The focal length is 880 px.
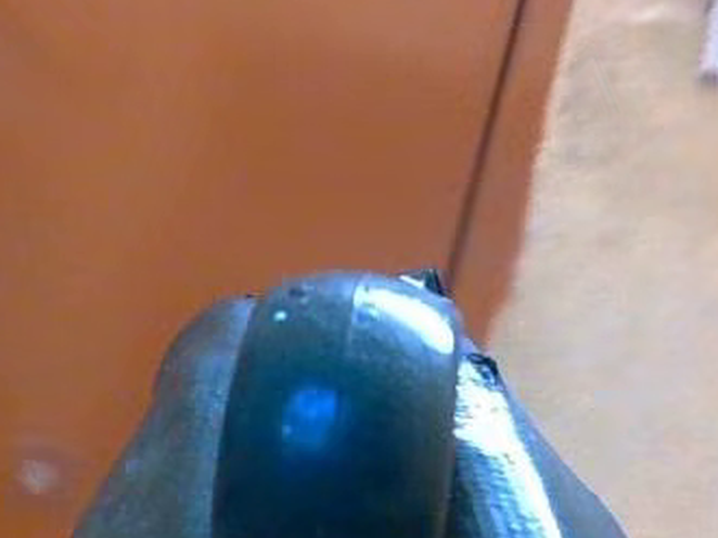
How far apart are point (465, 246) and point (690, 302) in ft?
0.51

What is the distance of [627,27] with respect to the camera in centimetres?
71.1

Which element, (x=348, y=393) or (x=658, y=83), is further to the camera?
(x=658, y=83)

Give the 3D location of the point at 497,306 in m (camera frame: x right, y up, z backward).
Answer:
(0.099, -0.027, -0.659)

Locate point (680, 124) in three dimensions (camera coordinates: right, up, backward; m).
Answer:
(0.231, 0.105, -0.678)

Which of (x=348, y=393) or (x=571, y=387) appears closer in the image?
(x=348, y=393)

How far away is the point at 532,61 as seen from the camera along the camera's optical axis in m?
0.71

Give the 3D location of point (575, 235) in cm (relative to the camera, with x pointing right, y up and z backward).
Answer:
(15.5, 2.5, -66.7)

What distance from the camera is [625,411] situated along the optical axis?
24.48 inches

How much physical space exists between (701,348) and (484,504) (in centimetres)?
60.7

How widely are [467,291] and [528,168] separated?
106 millimetres

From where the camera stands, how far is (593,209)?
26.42 inches

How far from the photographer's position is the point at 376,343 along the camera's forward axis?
2.43 inches

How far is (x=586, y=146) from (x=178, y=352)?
64.5cm

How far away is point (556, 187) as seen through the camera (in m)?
0.68

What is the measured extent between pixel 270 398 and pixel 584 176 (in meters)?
0.65

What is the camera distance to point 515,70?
70.2 cm

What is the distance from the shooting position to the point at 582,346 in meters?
0.64

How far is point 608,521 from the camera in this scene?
7.0 centimetres
